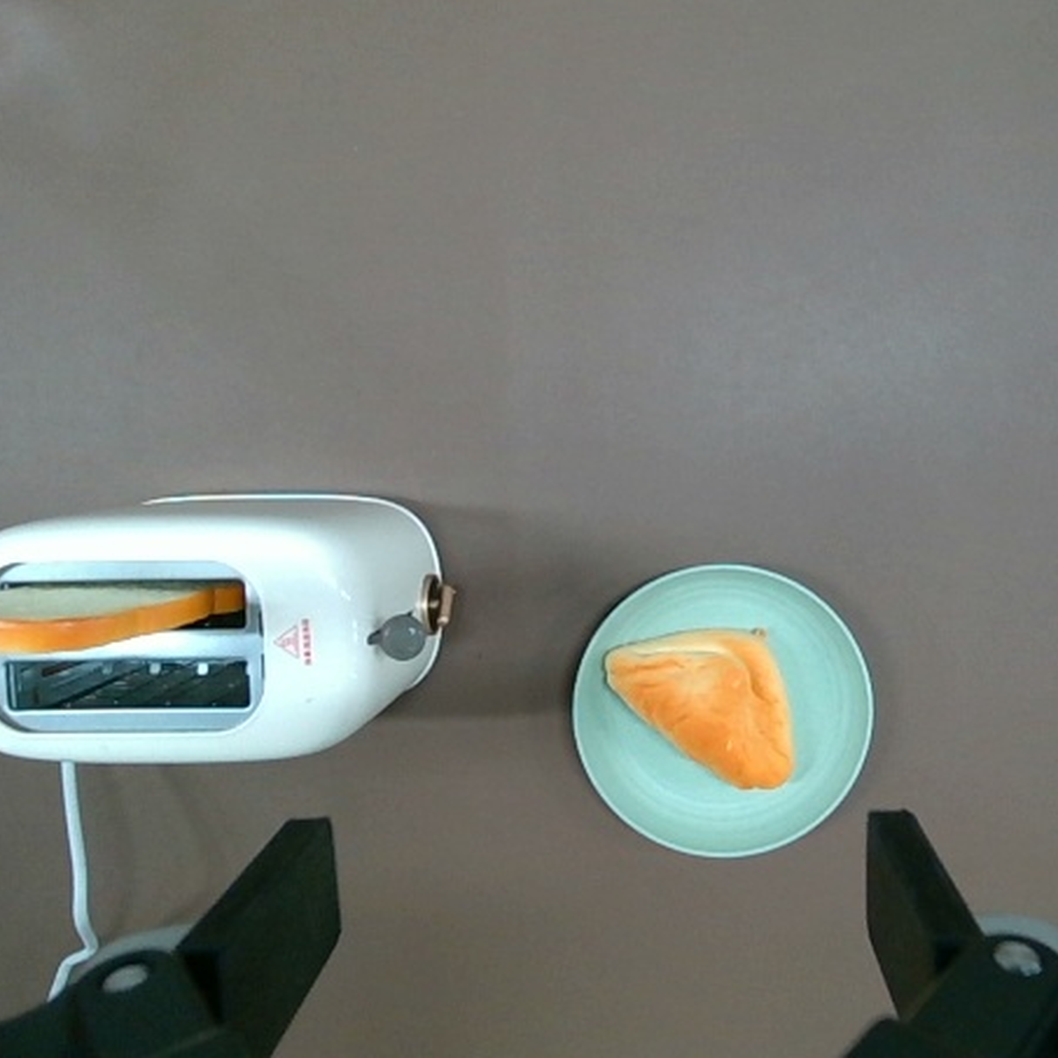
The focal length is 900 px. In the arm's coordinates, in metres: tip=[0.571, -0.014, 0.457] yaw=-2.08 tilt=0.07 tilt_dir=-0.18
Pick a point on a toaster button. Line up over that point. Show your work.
Toaster button: at (402, 634)
Spot straight below the gripper: (672, 537)
Offset right in the picture ≈ -0.141 m
Offset up in the picture ≈ -0.035 m
Picture right, in the arm's axes = (cos(yaw), sin(yaw)) = (cos(-2.08), sin(-2.08)) = (-0.487, -0.873)
Picture up, in the arm's axes = (-sin(yaw), cos(yaw)) = (0.873, -0.487)
Move = offset right * picture right + offset up * picture up = -0.141 * (-0.487, -0.873) + (-0.035) * (0.873, -0.487) = (0.038, 0.140) m
Target = tip + move = (0.571, -0.014) + (0.038, 0.140) = (0.609, 0.126) m
Length of the move = sqrt(0.038^2 + 0.140^2) = 0.145 m
Lined up to begin with (within 0.02 m)? 0.145 >= 0.02, so no
